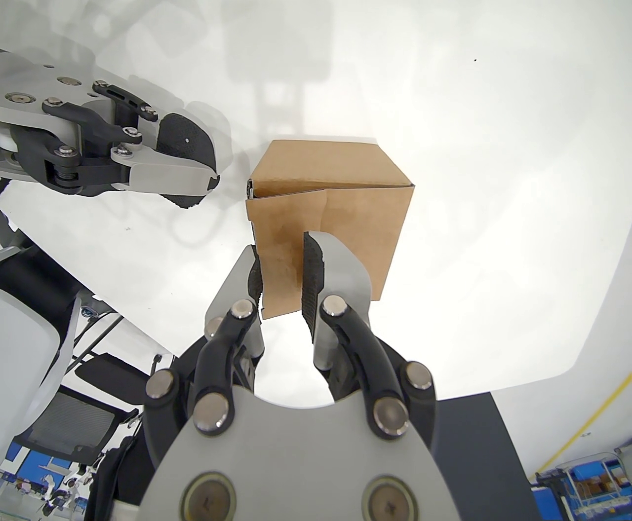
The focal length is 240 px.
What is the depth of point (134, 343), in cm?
173.6
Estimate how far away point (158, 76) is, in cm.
15.8
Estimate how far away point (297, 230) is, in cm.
12.3
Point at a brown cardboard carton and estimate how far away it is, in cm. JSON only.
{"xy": [345, 190], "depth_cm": 12.0}
